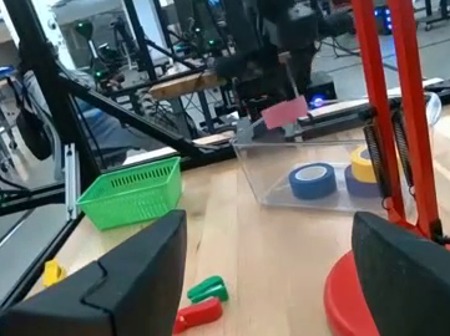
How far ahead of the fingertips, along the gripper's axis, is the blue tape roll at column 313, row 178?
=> 357 millimetres
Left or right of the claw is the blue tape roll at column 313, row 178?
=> Right
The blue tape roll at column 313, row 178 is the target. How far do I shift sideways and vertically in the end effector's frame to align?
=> Right 84 millimetres / down 138 millimetres
